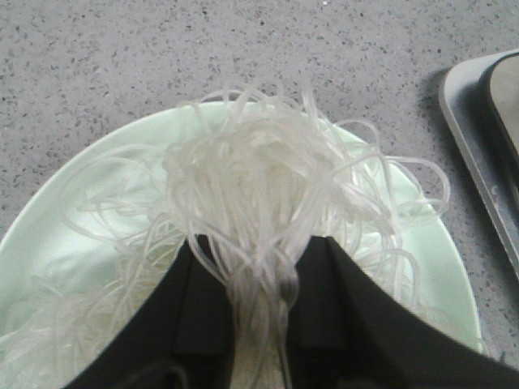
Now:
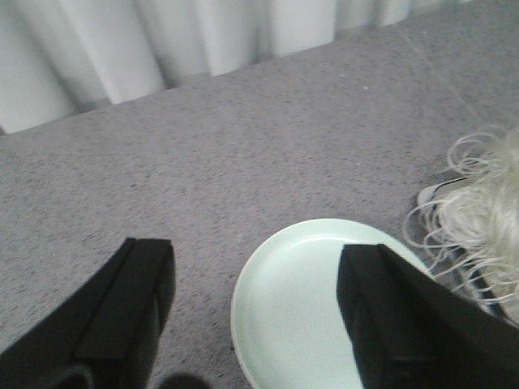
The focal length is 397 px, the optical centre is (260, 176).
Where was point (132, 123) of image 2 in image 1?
out of view
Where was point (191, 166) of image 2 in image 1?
out of view
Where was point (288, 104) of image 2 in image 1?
out of view
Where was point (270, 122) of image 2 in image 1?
out of view
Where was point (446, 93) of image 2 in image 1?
out of view
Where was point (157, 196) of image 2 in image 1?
out of view
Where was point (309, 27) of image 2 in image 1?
out of view
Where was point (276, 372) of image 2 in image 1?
out of view
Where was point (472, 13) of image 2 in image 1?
out of view
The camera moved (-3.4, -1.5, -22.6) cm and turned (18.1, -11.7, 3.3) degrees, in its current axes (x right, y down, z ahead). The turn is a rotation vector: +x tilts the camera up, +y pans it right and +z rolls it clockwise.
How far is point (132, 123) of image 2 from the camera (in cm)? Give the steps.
In image 1: out of view, so can't triangulate
Depth ~ 50.2 cm
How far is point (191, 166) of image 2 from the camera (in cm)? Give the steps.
In image 1: out of view, so can't triangulate
Depth ~ 46.0 cm
